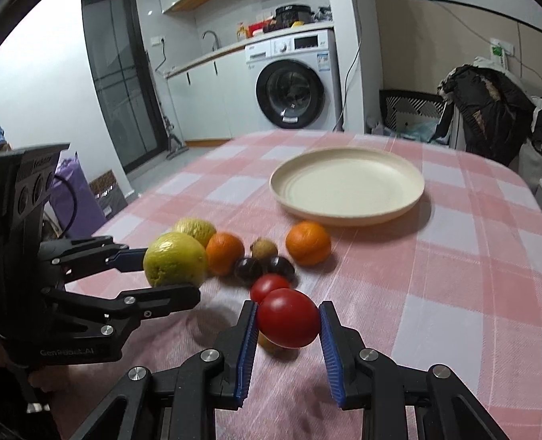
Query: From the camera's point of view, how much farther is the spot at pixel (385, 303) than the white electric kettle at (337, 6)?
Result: I don't see any white electric kettle in this image.
Query: What depth would a depth sensor at the camera report for the spot at pixel (246, 297)?
Result: 19.4 cm.
Query: Give a pixel on a red tomato, and its distance along the optical axis in cm.
Result: (288, 318), 9.0 cm
